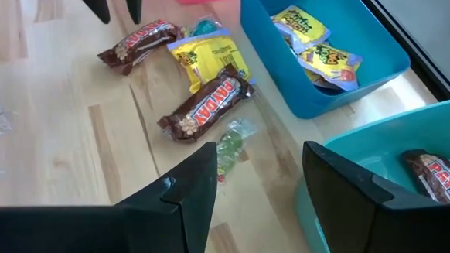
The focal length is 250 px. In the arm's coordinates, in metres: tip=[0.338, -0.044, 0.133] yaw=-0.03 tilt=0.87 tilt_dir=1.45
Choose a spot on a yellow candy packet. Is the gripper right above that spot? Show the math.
Yellow candy packet: pixel (307, 32)
Going straight down, the gripper lands at: (237, 206)
Error right in the image ≈ 0.086 m
Error up in the image ≈ 0.212 m
Image right, in the arm's axes = (cos(yaw), sin(yaw)) = (cos(-0.03), sin(-0.03)) = (1.000, -0.030)
Image up, in the arm's axes = (-sin(yaw), cos(yaw)) = (0.030, 1.000)
Move = error right * image right + error up * image up = 0.086 * (1.000, -0.030) + 0.212 * (0.030, 1.000) = (0.092, 0.209) m
Goal = tip + move = (0.338, -0.044) + (0.092, 0.209) = (0.430, 0.165) m
Length of the move = sqrt(0.092^2 + 0.209^2) = 0.228 m
Lined up (within 0.02 m)? 0.228 >= 0.02, so no
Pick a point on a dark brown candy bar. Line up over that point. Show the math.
Dark brown candy bar: pixel (442, 182)
Going straight down, the gripper lands at: (237, 206)
Error right in the image ≈ 0.201 m
Error up in the image ≈ 0.022 m
Image right, in the arm's axes = (cos(yaw), sin(yaw)) = (cos(-0.03), sin(-0.03)) = (1.000, -0.030)
Image up, in the arm's axes = (-sin(yaw), cos(yaw)) = (0.030, 1.000)
Move = error right * image right + error up * image up = 0.201 * (1.000, -0.030) + 0.022 * (0.030, 1.000) = (0.202, 0.016) m
Goal = tip + move = (0.338, -0.044) + (0.202, 0.016) = (0.540, -0.028) m
Length of the move = sqrt(0.202^2 + 0.016^2) = 0.203 m
Lined up before the move (within 0.02 m)? 0.203 >= 0.02, so no
